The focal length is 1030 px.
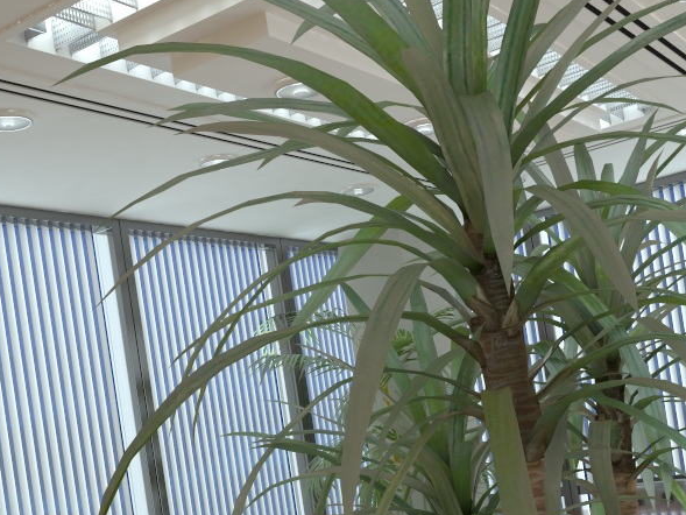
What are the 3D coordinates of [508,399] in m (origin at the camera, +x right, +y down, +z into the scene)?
(0.13, 0.11, 0.81)

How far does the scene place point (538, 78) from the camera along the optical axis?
5.15 meters

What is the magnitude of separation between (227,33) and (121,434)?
3.43m

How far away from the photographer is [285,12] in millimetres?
3741

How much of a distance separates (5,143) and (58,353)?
1.67m

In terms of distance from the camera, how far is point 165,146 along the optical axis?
17.7ft

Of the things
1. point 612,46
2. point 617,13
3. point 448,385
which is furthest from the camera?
point 448,385

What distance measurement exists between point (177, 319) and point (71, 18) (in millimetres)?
3452

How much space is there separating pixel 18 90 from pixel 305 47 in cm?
126

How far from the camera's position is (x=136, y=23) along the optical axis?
153 inches

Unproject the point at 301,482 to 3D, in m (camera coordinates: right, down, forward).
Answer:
(-0.32, 1.71, 7.71)

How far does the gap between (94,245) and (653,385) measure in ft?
20.3

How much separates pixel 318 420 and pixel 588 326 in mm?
7130

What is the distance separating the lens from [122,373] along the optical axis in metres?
6.55

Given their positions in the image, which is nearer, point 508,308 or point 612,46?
point 508,308

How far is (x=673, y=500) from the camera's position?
20.9 feet

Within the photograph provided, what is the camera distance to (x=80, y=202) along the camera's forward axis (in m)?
6.20

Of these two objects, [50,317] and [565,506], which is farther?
[565,506]

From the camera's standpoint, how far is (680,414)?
7727 millimetres

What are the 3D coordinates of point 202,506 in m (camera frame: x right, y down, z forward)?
(-0.97, 1.69, 6.89)

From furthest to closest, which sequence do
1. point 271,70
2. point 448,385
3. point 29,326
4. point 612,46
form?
point 448,385 → point 29,326 → point 612,46 → point 271,70

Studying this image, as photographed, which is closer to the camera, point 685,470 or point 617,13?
point 617,13

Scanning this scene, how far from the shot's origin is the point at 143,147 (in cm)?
535
